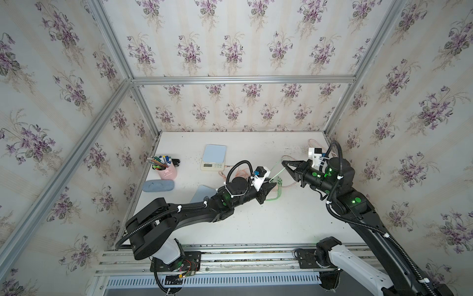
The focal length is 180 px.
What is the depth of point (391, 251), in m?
0.420
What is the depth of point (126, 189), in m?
0.931
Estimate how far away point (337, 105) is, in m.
1.108
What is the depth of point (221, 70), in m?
0.955
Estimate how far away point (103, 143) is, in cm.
76.0
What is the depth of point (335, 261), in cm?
61.5
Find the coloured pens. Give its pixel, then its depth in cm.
(160, 162), 94.0 cm
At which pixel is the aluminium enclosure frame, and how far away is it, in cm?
(353, 80), 96.0 cm
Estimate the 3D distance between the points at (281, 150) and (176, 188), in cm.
65.8
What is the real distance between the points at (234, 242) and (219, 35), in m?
0.936
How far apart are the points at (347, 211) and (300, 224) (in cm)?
39.7
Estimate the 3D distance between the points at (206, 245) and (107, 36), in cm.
100.5
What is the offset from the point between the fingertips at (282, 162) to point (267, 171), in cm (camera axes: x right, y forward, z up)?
-6.2, -3.1, -3.1
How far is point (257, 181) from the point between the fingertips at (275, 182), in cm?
11.8
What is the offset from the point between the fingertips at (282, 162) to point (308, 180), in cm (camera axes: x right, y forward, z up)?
6.6, -8.5, -5.3
